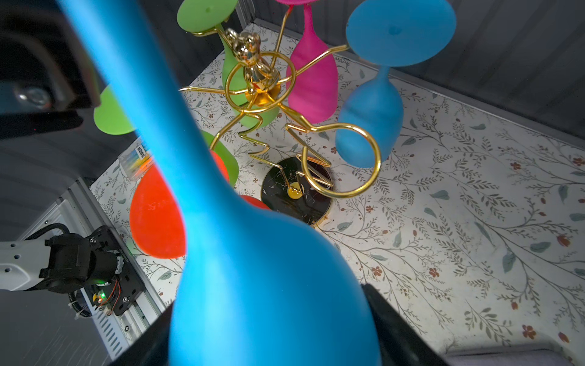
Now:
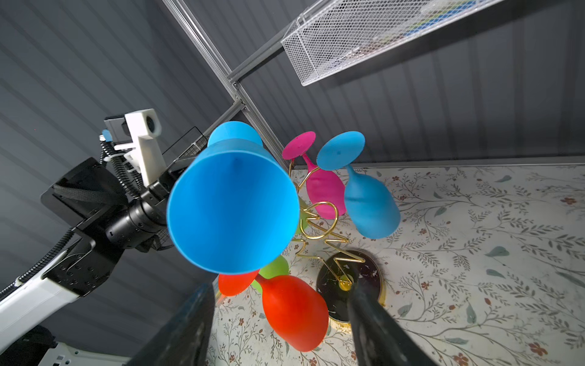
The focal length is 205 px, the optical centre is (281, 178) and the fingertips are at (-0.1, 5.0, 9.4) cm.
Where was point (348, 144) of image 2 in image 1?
[425, 19]
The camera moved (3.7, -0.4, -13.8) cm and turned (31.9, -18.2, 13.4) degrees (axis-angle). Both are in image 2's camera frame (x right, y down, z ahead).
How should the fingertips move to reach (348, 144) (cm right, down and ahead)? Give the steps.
In image 1: (425, 19)
Lens distortion: small
Corrected for the turn = (425, 19) rotated by (-31.9, 18.2, -13.4) degrees = (455, 106)
Parallax in x = 455 - 348 = 107 px
Pixels from centre = 455 - 281 = 174 px
Depth = (focal length * move right - pixels from centre * move ahead) / parallax = (205 * 3.7 - 174 * (-13.8)) / 107 = (758.5 - (-2401.2)) / 107 = 3159.7 / 107 = 29.5 cm
Right of the camera ≈ 9.6 cm
Down from the camera ≈ -4.5 cm
Offset = (right, down, depth) - fingertips = (9.6, -4.5, 29.5) - (-0.1, 5.0, 9.4) = (9.7, -9.5, 20.1) cm
Would closing now pinch that exact spot? no
